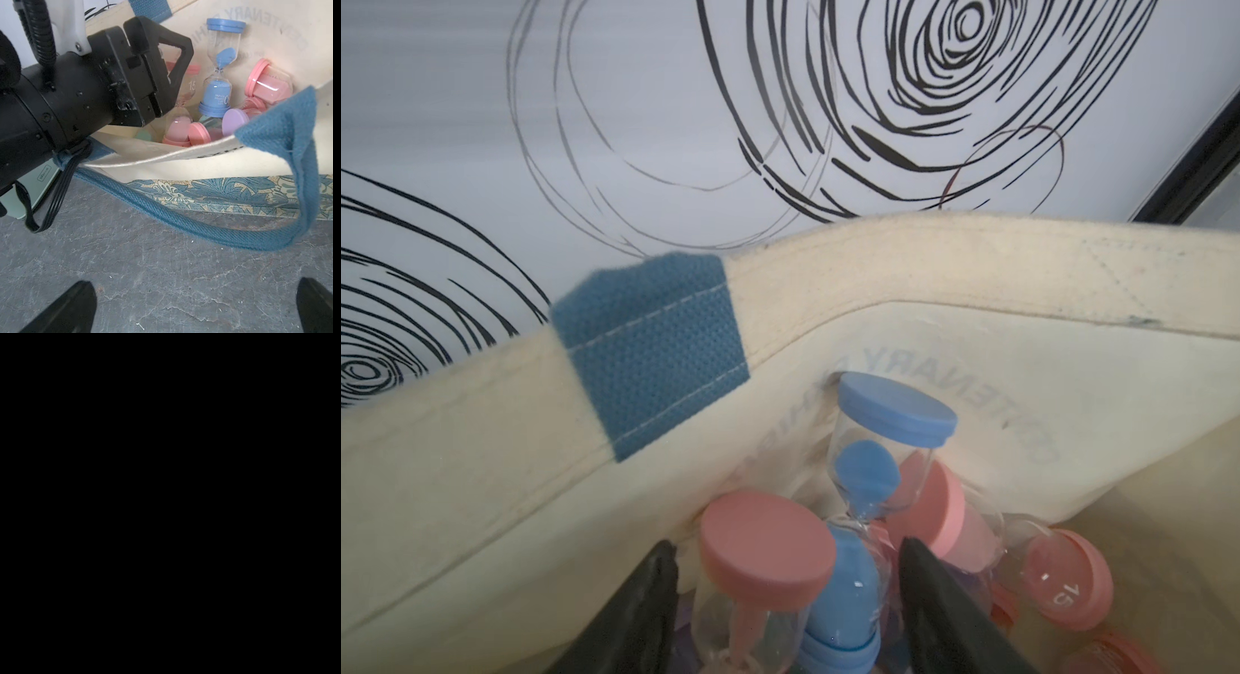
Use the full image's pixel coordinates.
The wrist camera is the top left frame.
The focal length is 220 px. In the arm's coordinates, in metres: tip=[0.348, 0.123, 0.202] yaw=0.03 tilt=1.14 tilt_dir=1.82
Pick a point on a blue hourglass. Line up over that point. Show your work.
Blue hourglass: at (218, 74)
Spot straight below the gripper: (270, 317)
Error right in the picture ≈ 0.000 m
Error up in the picture ≈ 0.238 m
Picture right, in the arm's axes = (cos(yaw), sin(yaw)) = (cos(0.03), sin(0.03)) = (1.000, 0.030)
Picture up, in the arm's axes = (-sin(yaw), cos(yaw)) = (-0.030, 1.000)
Move = error right * picture right + error up * picture up = 0.000 * (1.000, 0.030) + 0.238 * (-0.030, 1.000) = (-0.007, 0.238) m
Target = tip + move = (0.348, 0.123) + (-0.007, 0.238) = (0.341, 0.361) m
Length of the move = sqrt((-0.007)^2 + 0.238^2) = 0.238 m
Lined up already (within 0.02 m)? 0.238 >= 0.02, so no
